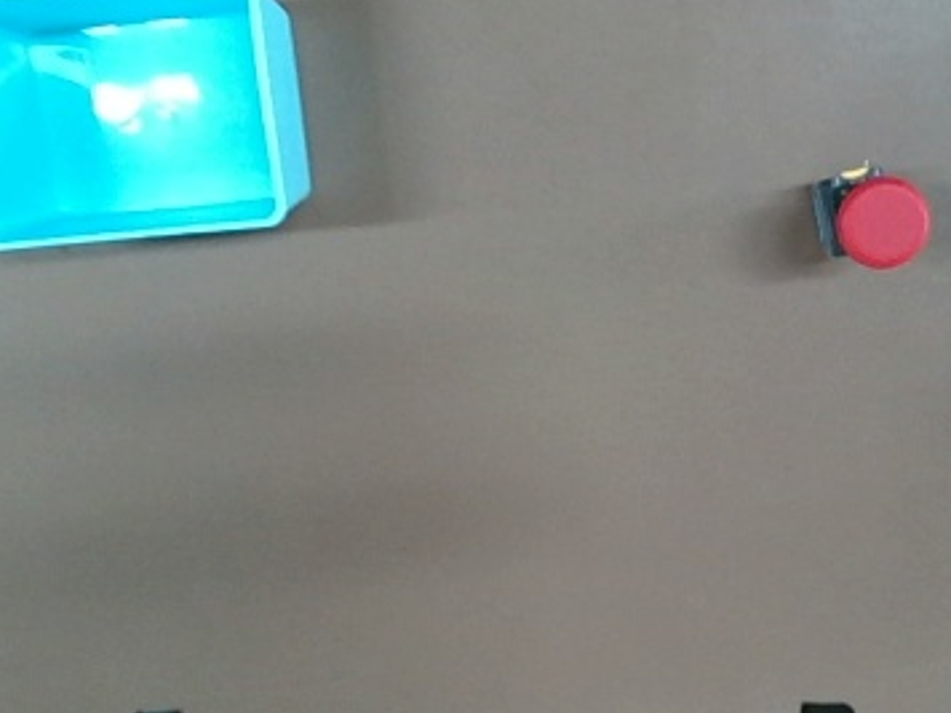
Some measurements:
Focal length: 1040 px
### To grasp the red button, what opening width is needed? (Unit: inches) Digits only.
1.5

